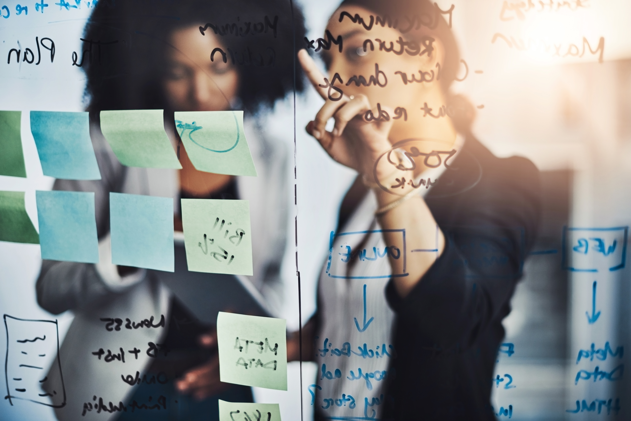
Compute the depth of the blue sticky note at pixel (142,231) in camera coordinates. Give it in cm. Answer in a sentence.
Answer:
In camera coordinates, the blue sticky note at pixel (142,231) has a depth of 52.8 cm.
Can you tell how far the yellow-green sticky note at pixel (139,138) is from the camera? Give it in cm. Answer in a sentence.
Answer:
Along the camera's viewing axis, the yellow-green sticky note at pixel (139,138) is 51.4 cm out.
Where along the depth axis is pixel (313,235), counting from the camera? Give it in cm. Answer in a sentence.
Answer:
In this image, the depth of pixel (313,235) is roughly 50.6 cm.
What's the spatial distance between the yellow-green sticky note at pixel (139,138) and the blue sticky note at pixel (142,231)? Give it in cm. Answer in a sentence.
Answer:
As the crow flies, the yellow-green sticky note at pixel (139,138) to the blue sticky note at pixel (142,231) is 10.2 cm.
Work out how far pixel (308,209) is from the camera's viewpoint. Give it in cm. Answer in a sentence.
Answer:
Along the camera's viewing axis, pixel (308,209) is 50.3 cm out.
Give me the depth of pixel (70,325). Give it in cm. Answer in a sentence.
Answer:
The depth at pixel (70,325) is 55.6 cm.
